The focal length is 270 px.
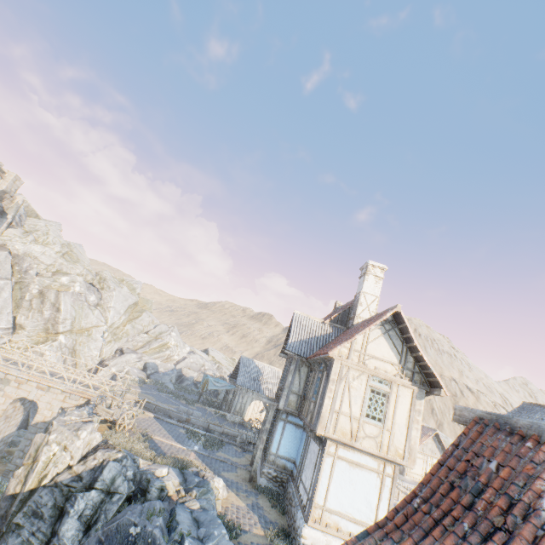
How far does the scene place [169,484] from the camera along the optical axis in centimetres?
1092

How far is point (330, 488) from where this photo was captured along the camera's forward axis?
34.4 feet

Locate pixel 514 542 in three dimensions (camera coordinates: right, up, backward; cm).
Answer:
(260, -290, -292)

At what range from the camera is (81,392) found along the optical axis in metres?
19.4

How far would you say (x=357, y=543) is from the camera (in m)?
4.05

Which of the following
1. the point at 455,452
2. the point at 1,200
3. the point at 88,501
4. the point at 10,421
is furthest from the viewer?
the point at 1,200

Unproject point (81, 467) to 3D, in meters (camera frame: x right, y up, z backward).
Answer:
(-7.78, -7.96, -11.09)

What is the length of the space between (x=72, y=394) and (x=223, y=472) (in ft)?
41.1

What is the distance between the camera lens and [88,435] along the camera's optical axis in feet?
40.7

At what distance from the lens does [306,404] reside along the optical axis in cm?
1413

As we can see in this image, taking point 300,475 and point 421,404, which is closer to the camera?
point 421,404

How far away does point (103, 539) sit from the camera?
8594 millimetres

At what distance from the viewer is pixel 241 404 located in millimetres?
28875

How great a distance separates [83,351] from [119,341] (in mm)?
4656

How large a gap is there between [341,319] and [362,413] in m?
8.57

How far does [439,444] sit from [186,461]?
113 feet

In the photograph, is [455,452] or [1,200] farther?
[1,200]

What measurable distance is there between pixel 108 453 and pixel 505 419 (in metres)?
14.0

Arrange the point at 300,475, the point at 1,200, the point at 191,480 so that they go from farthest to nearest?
the point at 1,200
the point at 300,475
the point at 191,480

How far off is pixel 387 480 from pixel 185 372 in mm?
35332

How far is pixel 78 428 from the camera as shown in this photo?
12.5 meters

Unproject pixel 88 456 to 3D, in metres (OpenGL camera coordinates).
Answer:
(-7.78, -7.82, -11.55)

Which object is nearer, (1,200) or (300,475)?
(300,475)
